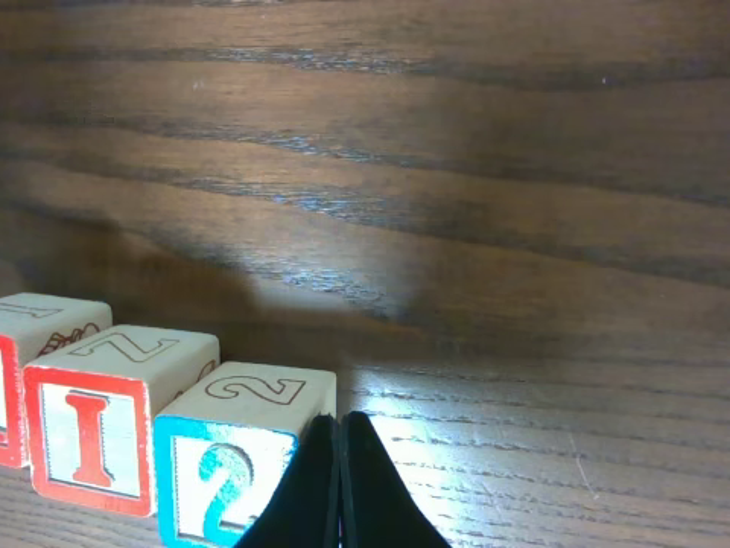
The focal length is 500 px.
<question>Please report the distance between the lens and the spot at pixel (528, 484). Round it.</question>
<answer>11 cm.</answer>
<question>What is the depth value of the spot at pixel (268, 335)? Round it.</question>
<answer>Roughly 12 cm.</answer>
<question>Distance, the spot at pixel (228, 507) to the spot at pixel (645, 431)? Round it.</question>
<answer>It's about 9 cm.</answer>
